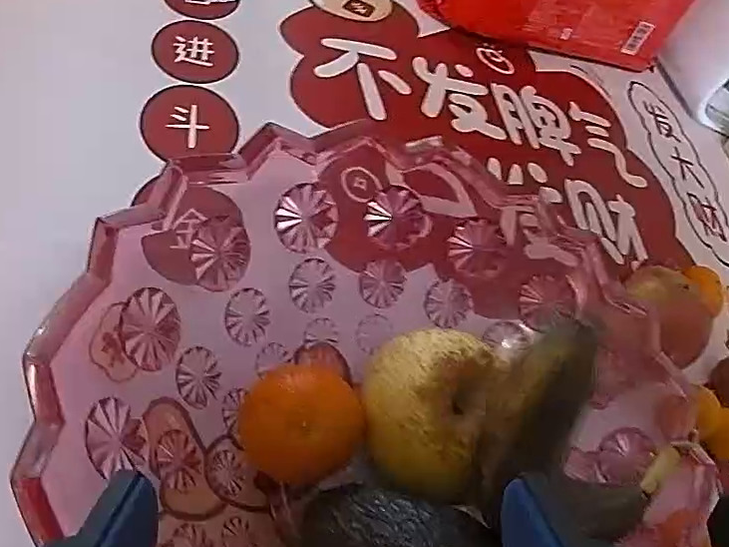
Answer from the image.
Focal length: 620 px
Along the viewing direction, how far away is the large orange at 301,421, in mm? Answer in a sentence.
In this image, the depth of the large orange at 301,421 is roughly 218 mm.
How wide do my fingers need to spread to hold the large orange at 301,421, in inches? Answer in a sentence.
To grasp the large orange at 301,421, the gripper must open about 2 in.
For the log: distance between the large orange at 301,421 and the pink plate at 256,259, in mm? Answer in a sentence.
A string stretched from the large orange at 301,421 to the pink plate at 256,259 would measure 71 mm.
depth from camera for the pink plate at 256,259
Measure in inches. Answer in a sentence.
The camera is separated from the pink plate at 256,259 by 10 in.
